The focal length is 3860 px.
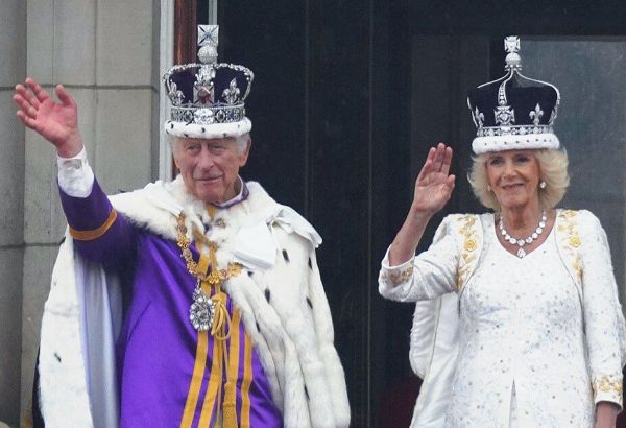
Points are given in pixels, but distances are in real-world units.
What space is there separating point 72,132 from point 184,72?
90cm

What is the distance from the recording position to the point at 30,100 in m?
11.7

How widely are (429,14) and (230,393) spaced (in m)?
6.37

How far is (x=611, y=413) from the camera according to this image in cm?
1189

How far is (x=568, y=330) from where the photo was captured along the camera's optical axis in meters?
12.0

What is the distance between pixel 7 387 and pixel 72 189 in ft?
11.5

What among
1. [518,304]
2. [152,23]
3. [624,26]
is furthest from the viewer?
[624,26]

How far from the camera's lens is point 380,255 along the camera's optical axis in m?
17.7

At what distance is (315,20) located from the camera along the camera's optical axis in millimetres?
17031

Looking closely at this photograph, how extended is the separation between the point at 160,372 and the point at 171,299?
25 cm

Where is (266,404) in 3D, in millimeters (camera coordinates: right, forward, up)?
(-146, 12156, -600)

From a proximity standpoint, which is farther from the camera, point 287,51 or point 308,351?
point 287,51

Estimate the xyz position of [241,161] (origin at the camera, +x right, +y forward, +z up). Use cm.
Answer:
(-23, 1245, 17)

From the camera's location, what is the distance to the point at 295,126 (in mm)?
16906

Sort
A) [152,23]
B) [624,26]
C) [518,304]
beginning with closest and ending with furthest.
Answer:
[518,304] < [152,23] < [624,26]

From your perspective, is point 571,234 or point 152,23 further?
point 152,23

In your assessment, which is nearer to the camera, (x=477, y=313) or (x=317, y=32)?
(x=477, y=313)

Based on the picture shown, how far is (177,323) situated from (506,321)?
3.39ft

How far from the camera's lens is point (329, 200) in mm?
17109

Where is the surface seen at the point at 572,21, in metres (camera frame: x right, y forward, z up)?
(1.21, 18.02, 0.90)

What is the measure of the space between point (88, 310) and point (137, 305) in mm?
175

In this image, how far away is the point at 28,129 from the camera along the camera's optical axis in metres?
15.2

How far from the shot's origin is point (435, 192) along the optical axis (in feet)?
39.4
